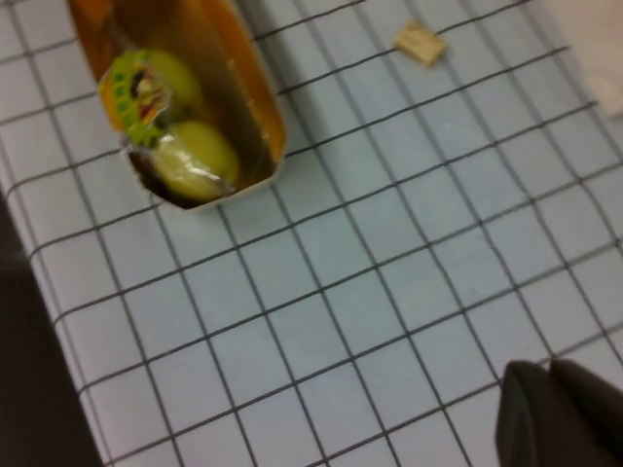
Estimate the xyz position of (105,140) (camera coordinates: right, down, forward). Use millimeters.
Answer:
(-139, -70, 415)

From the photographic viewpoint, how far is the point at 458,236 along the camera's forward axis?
16.25 inches

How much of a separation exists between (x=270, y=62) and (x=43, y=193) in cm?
18.7

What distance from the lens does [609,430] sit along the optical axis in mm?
90

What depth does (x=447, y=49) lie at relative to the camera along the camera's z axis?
0.459 metres

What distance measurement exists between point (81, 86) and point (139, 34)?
59 millimetres

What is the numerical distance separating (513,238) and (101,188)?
11.39 inches

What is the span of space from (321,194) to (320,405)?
0.144 meters

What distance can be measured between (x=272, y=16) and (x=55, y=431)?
0.331 meters

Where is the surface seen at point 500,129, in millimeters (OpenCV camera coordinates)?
(148, -83, 442)

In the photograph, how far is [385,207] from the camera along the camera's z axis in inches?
16.35

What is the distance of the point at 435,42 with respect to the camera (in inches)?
17.66

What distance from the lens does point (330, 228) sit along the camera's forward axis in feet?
1.341

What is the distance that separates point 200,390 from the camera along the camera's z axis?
37.4 centimetres

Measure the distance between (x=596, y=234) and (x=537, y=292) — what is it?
0.064 metres

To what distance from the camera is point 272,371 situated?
380 mm

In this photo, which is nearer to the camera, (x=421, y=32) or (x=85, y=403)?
(x=85, y=403)

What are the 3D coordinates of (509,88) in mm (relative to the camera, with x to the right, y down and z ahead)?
(158, -117, 453)

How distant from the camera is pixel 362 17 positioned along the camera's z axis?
1.531 ft
